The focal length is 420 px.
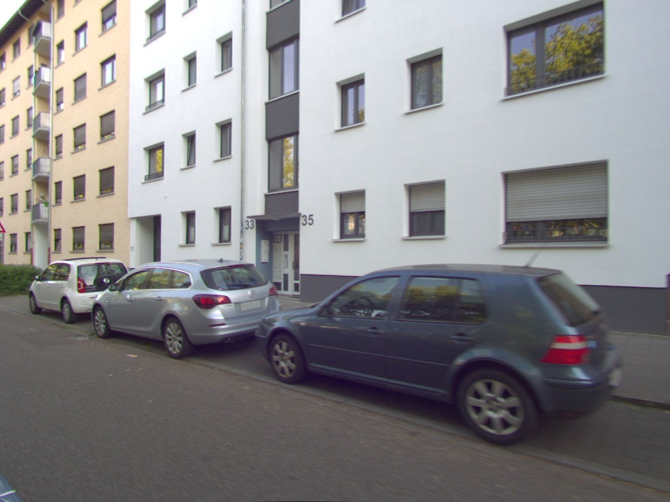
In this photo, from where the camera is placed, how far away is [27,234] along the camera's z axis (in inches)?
1039

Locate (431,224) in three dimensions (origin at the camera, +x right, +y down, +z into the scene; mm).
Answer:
(2269, -609, 10130)

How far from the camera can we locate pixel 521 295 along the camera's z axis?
11.9 ft

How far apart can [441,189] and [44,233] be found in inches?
1051

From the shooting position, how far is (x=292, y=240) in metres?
13.3

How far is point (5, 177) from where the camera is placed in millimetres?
29153

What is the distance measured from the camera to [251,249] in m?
13.3

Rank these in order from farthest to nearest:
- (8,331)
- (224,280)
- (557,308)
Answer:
(8,331) > (224,280) > (557,308)

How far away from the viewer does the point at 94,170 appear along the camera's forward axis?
20.7 m

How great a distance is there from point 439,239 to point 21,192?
29666 millimetres

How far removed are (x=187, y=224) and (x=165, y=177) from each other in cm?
220

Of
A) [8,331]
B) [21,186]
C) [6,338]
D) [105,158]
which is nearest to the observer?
[6,338]

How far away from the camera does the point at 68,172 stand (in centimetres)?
2259

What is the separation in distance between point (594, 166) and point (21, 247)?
105 ft

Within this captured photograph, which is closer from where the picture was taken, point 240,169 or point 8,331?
point 8,331

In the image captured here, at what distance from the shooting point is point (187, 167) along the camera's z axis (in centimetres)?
1603

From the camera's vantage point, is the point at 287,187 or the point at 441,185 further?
the point at 287,187

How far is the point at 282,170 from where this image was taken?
1331 centimetres

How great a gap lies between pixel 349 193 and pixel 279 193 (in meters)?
2.75

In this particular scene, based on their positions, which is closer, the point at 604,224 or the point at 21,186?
the point at 604,224

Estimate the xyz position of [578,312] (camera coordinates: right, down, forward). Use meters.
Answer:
(1.92, 0.48, 3.46)

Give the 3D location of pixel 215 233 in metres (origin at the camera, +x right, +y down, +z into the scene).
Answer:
(-4.30, -0.60, 14.73)

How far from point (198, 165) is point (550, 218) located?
1164 centimetres
